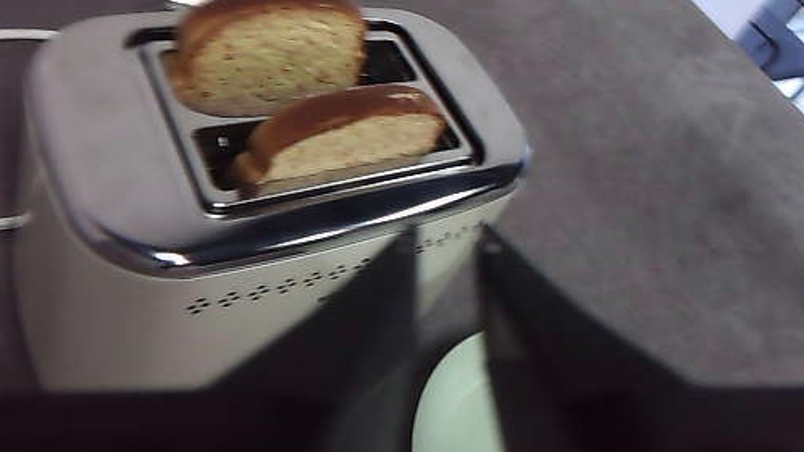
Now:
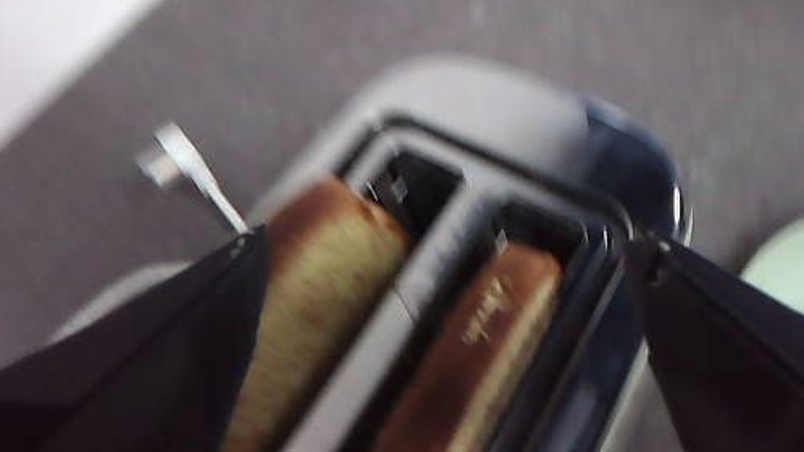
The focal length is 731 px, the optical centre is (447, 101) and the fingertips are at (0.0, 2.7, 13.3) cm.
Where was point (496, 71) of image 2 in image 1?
[469, 54]
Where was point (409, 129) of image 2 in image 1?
[402, 40]
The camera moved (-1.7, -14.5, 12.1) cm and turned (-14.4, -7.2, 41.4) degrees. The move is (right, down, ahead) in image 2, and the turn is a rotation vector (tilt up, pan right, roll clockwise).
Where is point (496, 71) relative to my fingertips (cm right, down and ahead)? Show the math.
Match in image 1: (469, 54)
Lens distortion: small
With the camera's turn undone = (469, 54) rotated by (14.4, 7.2, -41.4) degrees = (452, -159)
Disparity in y = -159 - 71 = -230 px
Pixels from centre = -159 - 101 = -260 px
Depth = (focal length × move down - pixels from centre × move ahead) / disparity = (731 × (-14.5) - (-260) × 12.1) / (-230) = (-10599.5 - (-3146)) / (-230) = -7453.5 / (-230) = 32.4 cm
Right of the camera = (x - centre x) × depth / focal length = (496 - 447) × 32.4 / 731 = 2.2 cm
Down from the camera = (y - centre y) × depth / focal length = (71 - 101) × 32.4 / 731 = -1.3 cm
From the fingertips = (right, down, depth) - fingertips = (2.2, -1.3, 32.4) - (0.0, 2.7, 13.3) = (2.2, -4.0, 19.1) cm
Between the fingers? no
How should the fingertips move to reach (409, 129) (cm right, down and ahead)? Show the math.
Match in image 1: (402, 40)
Lens distortion: small
With the camera's turn undone = (402, 40) rotated by (14.4, 7.2, -41.4) degrees = (390, -121)
Disparity in y = -121 - 129 = -250 px
Pixels from centre = -121 - 101 = -222 px
Depth = (focal length × move down - pixels from centre × move ahead) / disparity = (731 × (-14.5) - (-222) × 12.1) / (-250) = (-10599.5 - (-2686.2)) / (-250) = -7913.3 / (-250) = 31.7 cm
Right of the camera = (x - centre x) × depth / focal length = (409 - 447) × 31.7 / 731 = -1.6 cm
Down from the camera = (y - centre y) × depth / focal length = (129 - 101) × 31.7 / 731 = 1.2 cm
From the fingertips = (right, down, depth) - fingertips = (-1.6, 1.2, 31.7) - (0.0, 2.7, 13.3) = (-1.6, -1.5, 18.4) cm
Between the fingers? no
